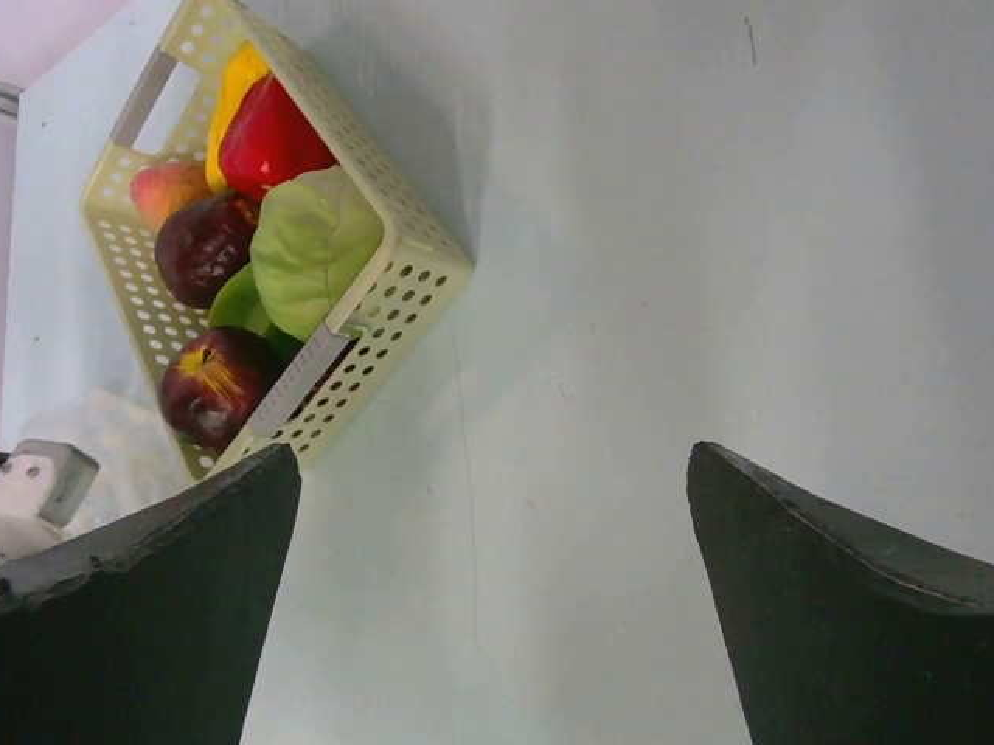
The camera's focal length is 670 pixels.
Operator: If the dark red apple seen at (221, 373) slid straight toward the gripper, which way would it move across this image, left or right?
Robot: right
Operator: If the items were numbered upward starting from the bottom of the picture, which of the red pepper seen at (272, 146) or the dark red apple gets the smaller number?
Robot: the dark red apple
Operator: To drag the dark red apple away from the centre of the photo, which way should it be pulled, right or left?
Robot: left
